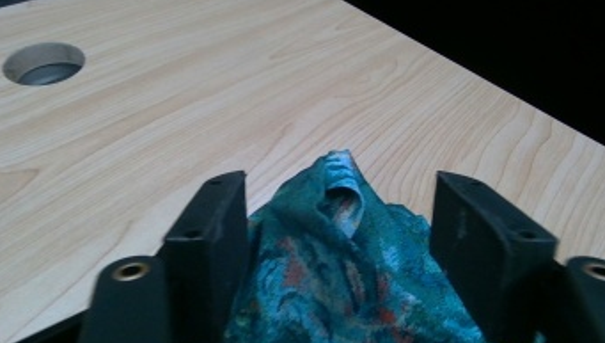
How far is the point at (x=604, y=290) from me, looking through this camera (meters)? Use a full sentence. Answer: The distance from the camera to the point at (x=604, y=290) is 0.063 m.
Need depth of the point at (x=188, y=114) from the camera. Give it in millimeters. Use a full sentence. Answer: In camera coordinates, the point at (x=188, y=114) has a depth of 247 mm.
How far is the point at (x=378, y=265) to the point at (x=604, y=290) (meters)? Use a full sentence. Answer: The distance of the point at (x=378, y=265) from the point at (x=604, y=290) is about 0.070 m.
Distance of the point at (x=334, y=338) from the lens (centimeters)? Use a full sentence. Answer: In camera coordinates, the point at (x=334, y=338) has a depth of 14.3 cm.
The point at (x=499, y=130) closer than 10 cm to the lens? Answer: no
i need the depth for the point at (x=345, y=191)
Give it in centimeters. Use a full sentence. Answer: Measured from the camera, the point at (x=345, y=191) is 14.3 cm away.
